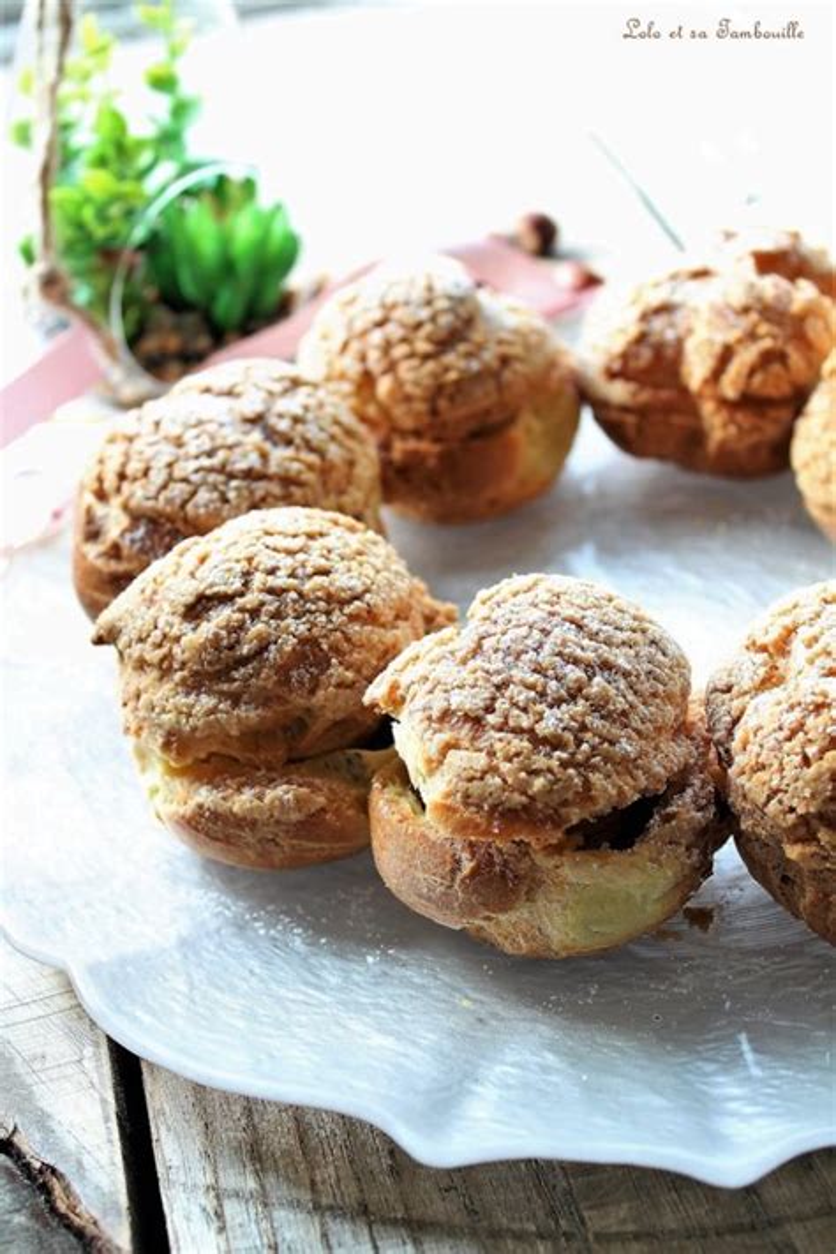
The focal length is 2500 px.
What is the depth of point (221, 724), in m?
0.46
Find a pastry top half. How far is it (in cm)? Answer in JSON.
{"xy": [263, 635], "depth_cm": 46.3}
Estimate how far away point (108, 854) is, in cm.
49.0
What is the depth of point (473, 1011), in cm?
44.5
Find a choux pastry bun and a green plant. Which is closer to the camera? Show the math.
Choux pastry bun: at (544, 773), depth: about 42.7 cm
Green plant: at (223, 254), depth: about 65.6 cm
Comparison: 42.7 < 65.6
Answer: choux pastry bun
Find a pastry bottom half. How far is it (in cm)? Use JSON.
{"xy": [551, 879], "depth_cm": 43.1}
